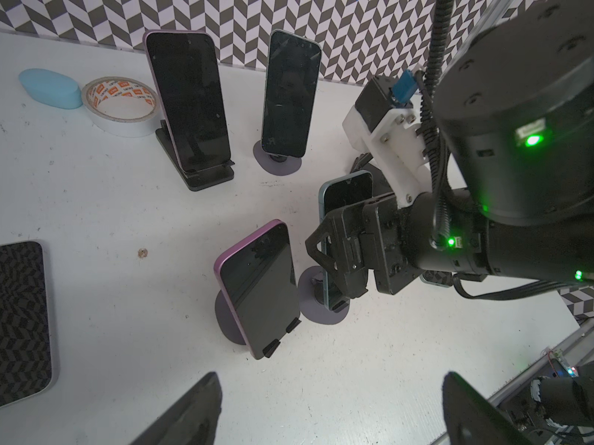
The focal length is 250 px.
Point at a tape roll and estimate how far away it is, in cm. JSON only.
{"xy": [129, 119], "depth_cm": 35.9}
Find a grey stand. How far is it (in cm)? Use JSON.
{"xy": [317, 314], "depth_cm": 35.3}
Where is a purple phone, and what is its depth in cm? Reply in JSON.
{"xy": [253, 267], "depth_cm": 21.6}
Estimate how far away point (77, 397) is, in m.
0.236
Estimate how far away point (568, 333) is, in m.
0.526
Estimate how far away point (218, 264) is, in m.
0.183
